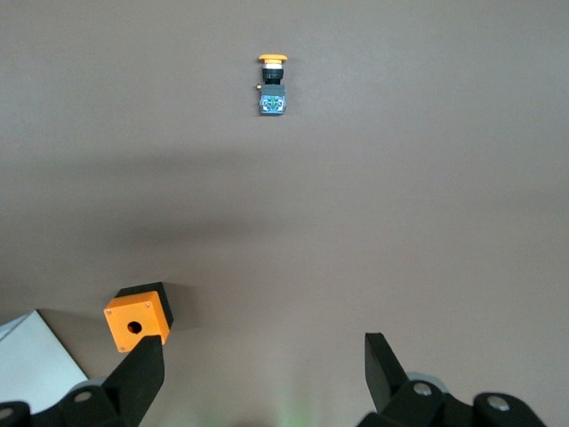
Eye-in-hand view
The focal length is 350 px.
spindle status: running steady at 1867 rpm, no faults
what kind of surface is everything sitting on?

a plain grey surface

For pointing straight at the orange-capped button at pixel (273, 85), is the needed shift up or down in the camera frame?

Up

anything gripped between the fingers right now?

No, the space between the fingers is empty.

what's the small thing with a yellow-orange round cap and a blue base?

a push button

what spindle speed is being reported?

1867 rpm

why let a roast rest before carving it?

Resting lets the juices settle so the meat stays moist when cut.

